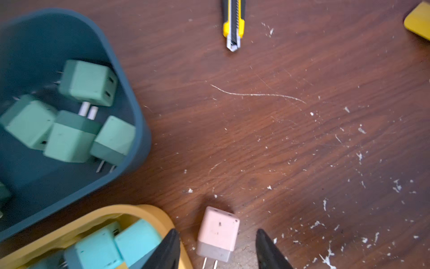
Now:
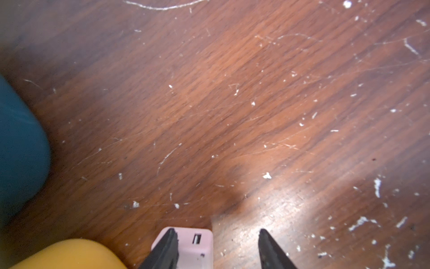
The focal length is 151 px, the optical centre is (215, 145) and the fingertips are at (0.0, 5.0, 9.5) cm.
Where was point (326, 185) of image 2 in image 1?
[299, 199]
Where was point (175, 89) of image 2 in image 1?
[227, 131]
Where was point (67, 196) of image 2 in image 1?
[147, 177]
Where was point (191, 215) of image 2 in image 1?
[223, 203]
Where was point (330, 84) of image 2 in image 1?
[303, 146]
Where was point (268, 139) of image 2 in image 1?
[271, 167]
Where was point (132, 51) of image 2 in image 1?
[209, 107]
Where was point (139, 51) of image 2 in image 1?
[213, 108]
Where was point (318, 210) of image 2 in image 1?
[294, 213]
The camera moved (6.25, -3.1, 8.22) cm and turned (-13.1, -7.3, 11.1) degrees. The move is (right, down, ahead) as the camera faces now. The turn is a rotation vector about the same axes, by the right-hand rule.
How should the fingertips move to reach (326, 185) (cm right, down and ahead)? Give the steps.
Same point in image 1: (299, 199)
Lens distortion: small, but non-square pixels can throw off triangulation
Depth ≈ 11.2 cm
Right of the camera ≈ 8.3 cm
Down from the camera ≈ 2.8 cm
Offset = (right, down, depth) - fingertips = (8.3, 2.8, 11.2) - (0.0, 5.0, 9.5) = (8.3, -2.2, 1.7) cm
Between the fingers? no
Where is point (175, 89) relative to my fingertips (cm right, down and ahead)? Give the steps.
Same point in image 1: (227, 131)
Lens distortion: small
Corrected for the turn = (227, 131) rotated by (13.1, 7.3, -11.1) degrees = (241, 90)
Disparity in x = 241 - 175 = 66 px
Pixels from centre = 241 - 215 = 26 px
Depth = (focal length * move right - pixels from centre * move ahead) / disparity = (151 * 6.25 - 26 * 8.22) / 66 = (943.75 - 213.72) / 66 = 730.03 / 66 = 11.1 cm
Right of the camera ≈ -3.0 cm
Down from the camera ≈ -3.9 cm
Offset = (right, down, depth) - fingertips = (-3.0, -3.9, 11.1) - (0.0, 5.0, 9.5) = (-3.0, -8.9, 1.6) cm
Between the fingers? no
